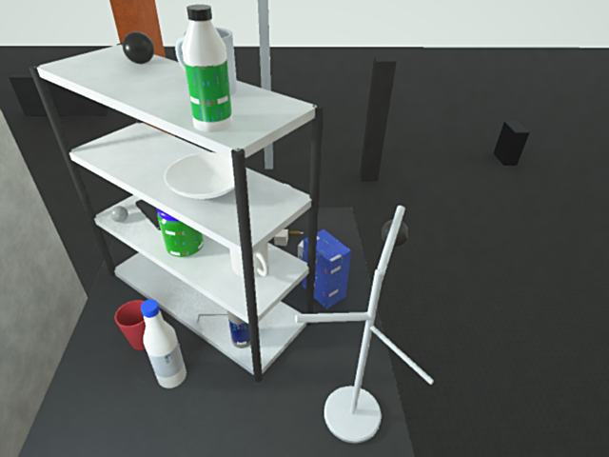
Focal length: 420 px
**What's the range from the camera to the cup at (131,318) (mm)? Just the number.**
956

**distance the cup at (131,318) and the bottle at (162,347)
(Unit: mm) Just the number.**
202

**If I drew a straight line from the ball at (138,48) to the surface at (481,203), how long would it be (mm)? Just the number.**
2346

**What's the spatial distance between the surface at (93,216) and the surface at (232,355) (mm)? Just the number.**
472

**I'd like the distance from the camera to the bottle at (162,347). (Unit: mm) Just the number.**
798

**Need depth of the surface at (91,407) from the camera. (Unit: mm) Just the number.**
849

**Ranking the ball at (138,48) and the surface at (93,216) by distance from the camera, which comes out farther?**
surface at (93,216)

